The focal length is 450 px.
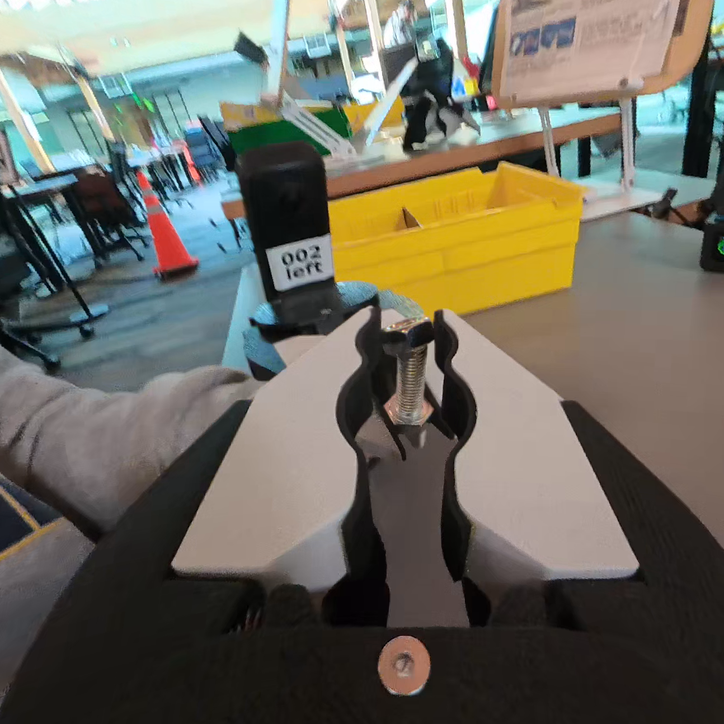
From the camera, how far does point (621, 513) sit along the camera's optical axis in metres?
0.068

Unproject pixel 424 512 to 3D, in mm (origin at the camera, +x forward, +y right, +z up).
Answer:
(261, 39, -87)

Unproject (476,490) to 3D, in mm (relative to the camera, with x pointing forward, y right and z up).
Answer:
(74, 20, -21)

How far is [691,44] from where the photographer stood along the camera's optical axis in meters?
0.492

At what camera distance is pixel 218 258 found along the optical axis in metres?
3.787

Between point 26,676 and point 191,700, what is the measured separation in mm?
23

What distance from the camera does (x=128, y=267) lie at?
418.5 cm

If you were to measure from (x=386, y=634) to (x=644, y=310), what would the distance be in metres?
0.428

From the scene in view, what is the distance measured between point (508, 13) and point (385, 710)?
3.006 ft

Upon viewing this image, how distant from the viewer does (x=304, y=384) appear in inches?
4.04

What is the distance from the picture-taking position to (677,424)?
0.870 ft

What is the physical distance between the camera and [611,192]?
0.689 metres

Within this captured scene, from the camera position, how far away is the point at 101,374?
7.507ft

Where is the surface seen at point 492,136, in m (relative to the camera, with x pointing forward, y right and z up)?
(0.819, 0.251, 0.427)

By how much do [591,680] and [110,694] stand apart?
0.054 metres

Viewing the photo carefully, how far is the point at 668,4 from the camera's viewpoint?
0.502 metres
